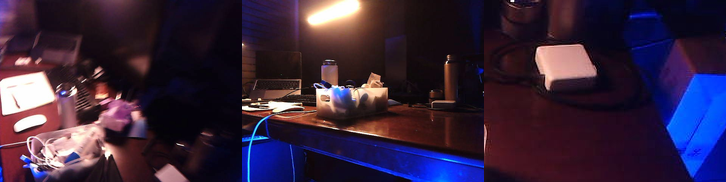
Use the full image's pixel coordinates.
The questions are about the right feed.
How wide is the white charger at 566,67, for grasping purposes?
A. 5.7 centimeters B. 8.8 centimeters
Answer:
B
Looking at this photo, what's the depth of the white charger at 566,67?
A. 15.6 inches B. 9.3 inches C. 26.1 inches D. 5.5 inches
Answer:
C
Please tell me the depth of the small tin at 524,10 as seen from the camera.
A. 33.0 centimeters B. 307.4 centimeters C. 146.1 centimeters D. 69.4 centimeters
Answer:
D
